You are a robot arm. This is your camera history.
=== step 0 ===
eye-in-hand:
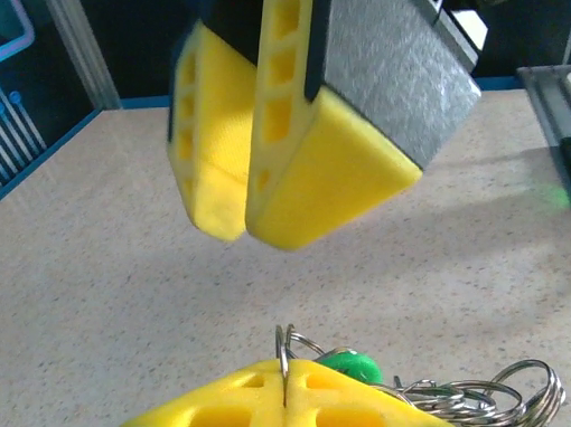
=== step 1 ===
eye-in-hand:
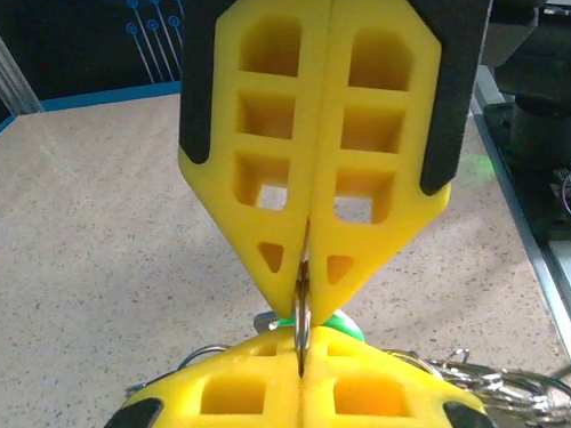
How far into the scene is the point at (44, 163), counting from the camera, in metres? The depth is 0.608 m.
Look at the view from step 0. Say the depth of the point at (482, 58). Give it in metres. 0.657 m.
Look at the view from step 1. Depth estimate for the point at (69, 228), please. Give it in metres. 0.484 m.
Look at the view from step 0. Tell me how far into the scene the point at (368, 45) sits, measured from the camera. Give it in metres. 0.090 m from the camera.
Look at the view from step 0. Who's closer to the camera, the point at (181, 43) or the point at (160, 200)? The point at (181, 43) is nearer the lens.
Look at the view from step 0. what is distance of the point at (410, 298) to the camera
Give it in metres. Approximately 0.361 m.
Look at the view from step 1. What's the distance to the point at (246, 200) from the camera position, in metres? It's 0.091 m away.
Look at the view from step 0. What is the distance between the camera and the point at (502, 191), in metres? Looks like 0.448 m.
